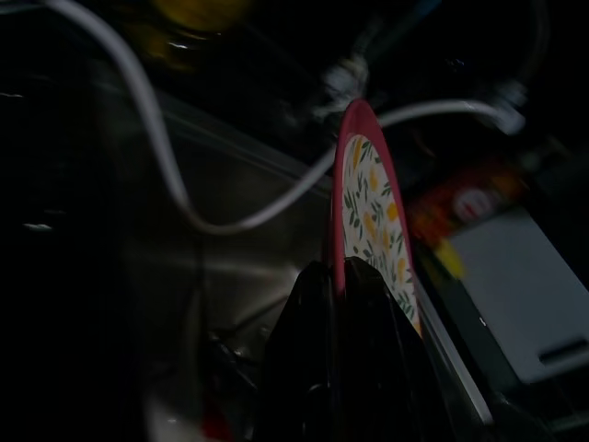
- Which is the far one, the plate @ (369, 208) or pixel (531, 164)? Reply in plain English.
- In this photo, of the plate @ (369, 208) and pixel (531, 164), the more distant one is pixel (531, 164).
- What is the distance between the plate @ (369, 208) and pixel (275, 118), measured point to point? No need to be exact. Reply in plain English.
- The straight-line distance between the plate @ (369, 208) and pixel (275, 118) is 11 inches.
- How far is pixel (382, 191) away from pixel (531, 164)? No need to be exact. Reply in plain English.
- The vector from pixel (382, 191) to pixel (531, 164) has a length of 20 inches.
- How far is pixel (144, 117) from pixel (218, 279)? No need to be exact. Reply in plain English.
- distance from pixel (144, 117) to pixel (218, 279) is roughly 11 inches
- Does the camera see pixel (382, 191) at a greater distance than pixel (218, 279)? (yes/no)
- No.
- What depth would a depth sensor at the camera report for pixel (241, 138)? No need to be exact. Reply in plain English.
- The image puts pixel (241, 138) at a depth of 16 inches.
